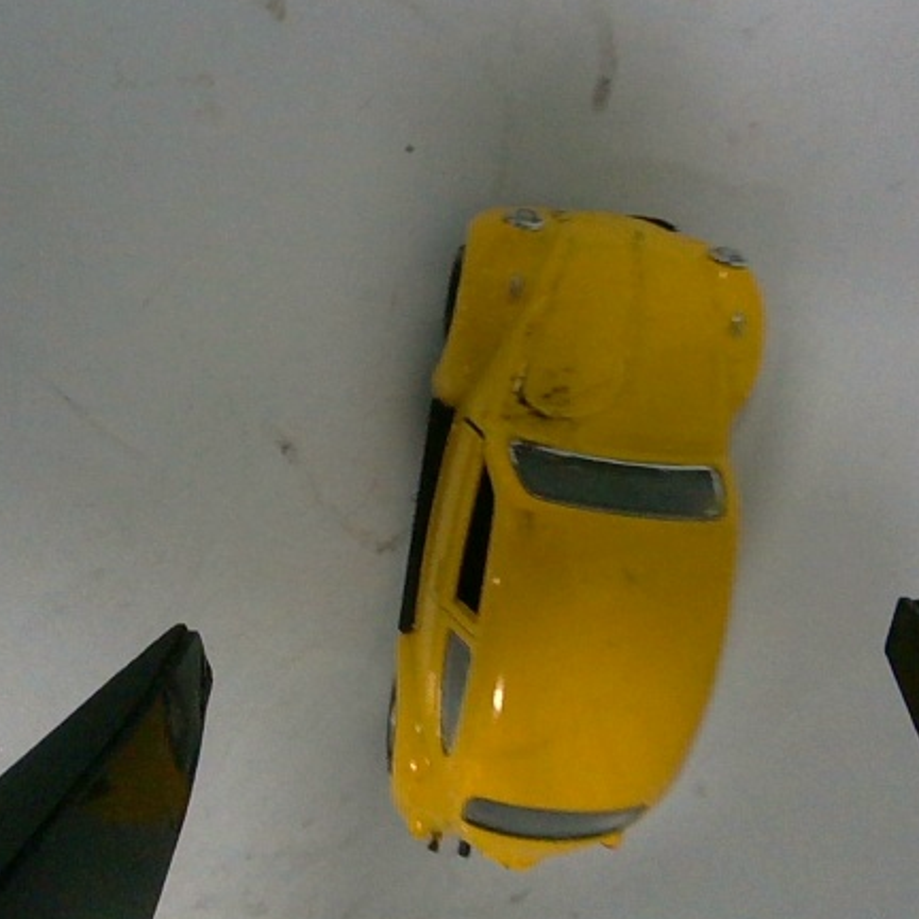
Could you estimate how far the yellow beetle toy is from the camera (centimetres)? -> 10.2
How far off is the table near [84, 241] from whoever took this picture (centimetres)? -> 12.9
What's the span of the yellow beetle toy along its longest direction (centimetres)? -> 9.2
